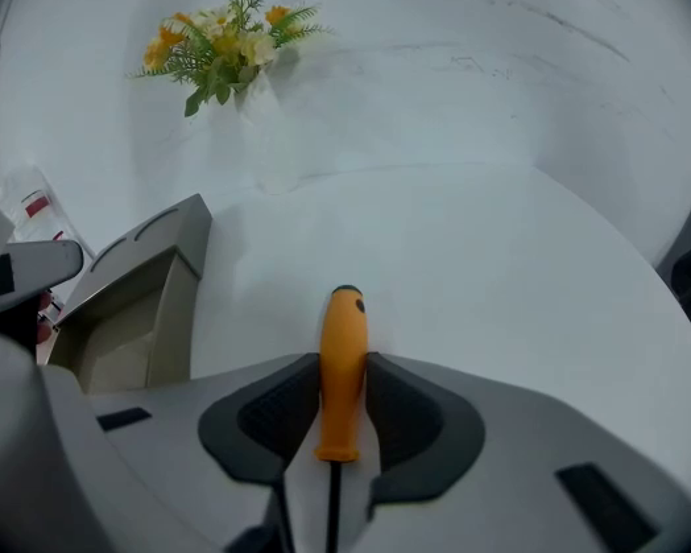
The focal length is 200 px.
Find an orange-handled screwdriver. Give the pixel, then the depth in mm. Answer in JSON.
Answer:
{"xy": [343, 364], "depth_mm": 107}

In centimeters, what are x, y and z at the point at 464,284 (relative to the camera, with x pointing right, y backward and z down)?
(9.6, -14.8, 0.8)

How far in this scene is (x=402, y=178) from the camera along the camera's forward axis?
28.4cm

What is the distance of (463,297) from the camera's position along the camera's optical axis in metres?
0.14

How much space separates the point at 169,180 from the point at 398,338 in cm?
57.3

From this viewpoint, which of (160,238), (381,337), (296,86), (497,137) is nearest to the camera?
(381,337)

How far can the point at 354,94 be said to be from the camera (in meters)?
0.24

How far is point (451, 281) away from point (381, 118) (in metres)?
0.28

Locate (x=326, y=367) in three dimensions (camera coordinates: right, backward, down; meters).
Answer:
(-0.011, -0.108, 0.051)

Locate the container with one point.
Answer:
(132, 298)

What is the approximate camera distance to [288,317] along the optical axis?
0.15m

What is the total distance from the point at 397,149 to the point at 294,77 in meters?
0.21

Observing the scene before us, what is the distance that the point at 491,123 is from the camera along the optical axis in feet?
0.79

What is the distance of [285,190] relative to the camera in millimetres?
310

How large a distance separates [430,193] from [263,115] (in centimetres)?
25.6

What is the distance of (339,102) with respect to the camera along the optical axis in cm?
25.0

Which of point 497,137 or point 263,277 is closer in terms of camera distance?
point 263,277

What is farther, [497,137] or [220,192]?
[220,192]

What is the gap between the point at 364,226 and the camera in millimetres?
215
